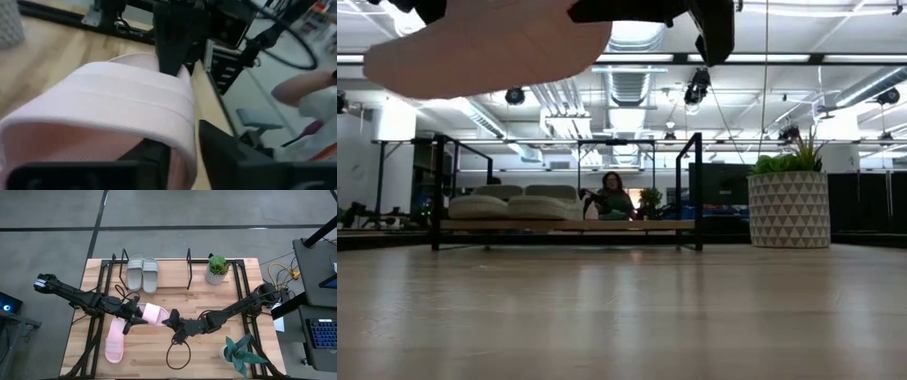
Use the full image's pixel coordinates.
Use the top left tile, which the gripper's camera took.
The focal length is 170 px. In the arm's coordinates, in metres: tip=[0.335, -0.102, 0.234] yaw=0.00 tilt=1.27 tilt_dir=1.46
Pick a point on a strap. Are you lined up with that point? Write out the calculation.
Strap: pixel (126, 100)
Where the gripper would land if it went straight down: (185, 126)
Gap right in the picture ≈ -0.039 m
Gap up in the picture ≈ -0.007 m, ignoring height (the point only appears above the landing spot because of the viewpoint)
Picture right, in the arm's axes = (cos(yaw), sin(yaw)) = (cos(0.00), sin(0.00)) = (1.000, 0.000)
Picture up, in the arm's axes = (-sin(yaw), cos(yaw)) = (0.000, 1.000)
Move = gap right × picture right + gap up × picture up = -0.039 × (1.000, 0.000) + (-0.007) × (0.000, 1.000) = (-0.039, -0.007) m
Target = tip + move = (0.335, -0.102) + (-0.039, -0.007) = (0.296, -0.109) m
Length of the move = √((-0.039)² + (-0.007)²) = 0.040 m
Lined up (within 0.02 m)? 0.040 ≥ 0.02, so no
